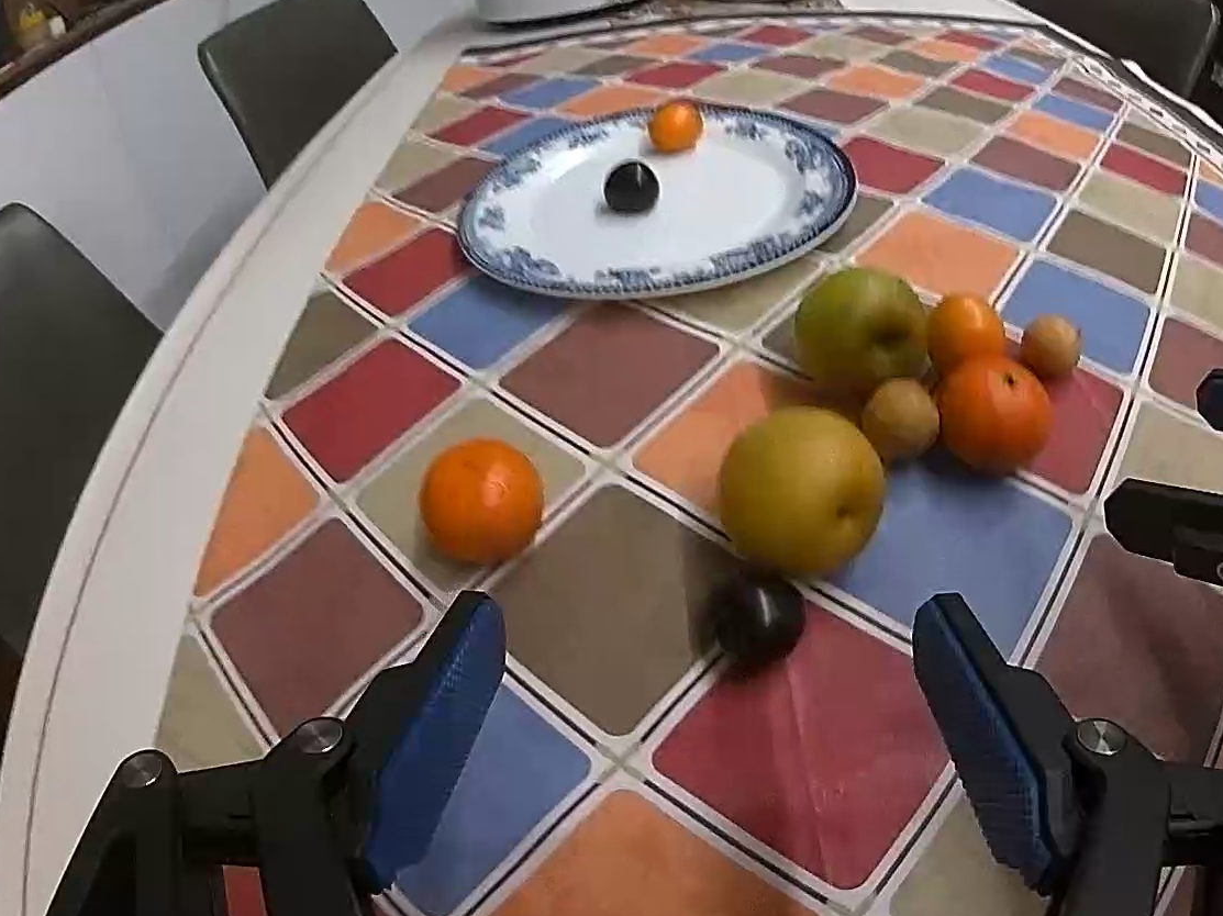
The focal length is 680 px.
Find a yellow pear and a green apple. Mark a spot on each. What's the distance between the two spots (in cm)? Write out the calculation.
Yellow pear: pixel (802, 491), depth ≈ 17.2 cm
Green apple: pixel (860, 330), depth ≈ 22.1 cm
Gap in the image plane ≈ 5.6 cm
Depth gap = 22.1 - 17.2 = 4.9 cm
Distance = sqrt(gap in the image plane^2 + depth gap^2) = sqrt(5.6^2 + 4.9^2) = 7.4 cm
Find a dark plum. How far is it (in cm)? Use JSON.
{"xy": [758, 615], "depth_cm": 17.1}
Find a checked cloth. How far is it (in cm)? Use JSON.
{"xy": [696, 868], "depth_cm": 14.4}
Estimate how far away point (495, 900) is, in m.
0.137
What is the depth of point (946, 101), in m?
0.461
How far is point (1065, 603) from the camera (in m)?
0.185
